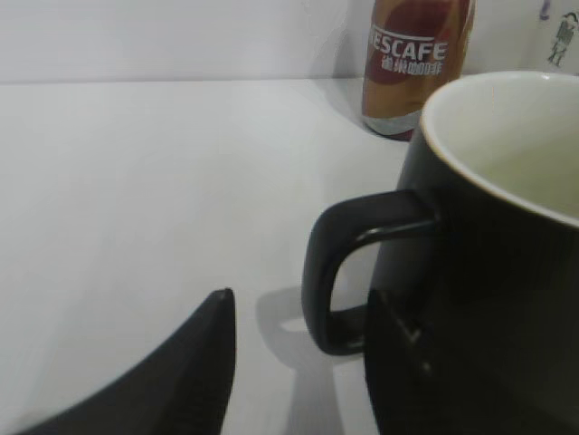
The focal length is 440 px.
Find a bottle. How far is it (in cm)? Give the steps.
Location: (419, 36)
Endpoints: (367, 61), (460, 72)
Span in the image = √((460 − 367)² + (72 − 61)²) = 94 px
Actual span ≈ 5.2 cm
Depth = focal length × actual span / span in the image = 440 × 5.2 / 94 = 24.3 cm
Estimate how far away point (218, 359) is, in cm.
9.8
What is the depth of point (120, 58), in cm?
33.2
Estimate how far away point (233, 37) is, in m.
0.329
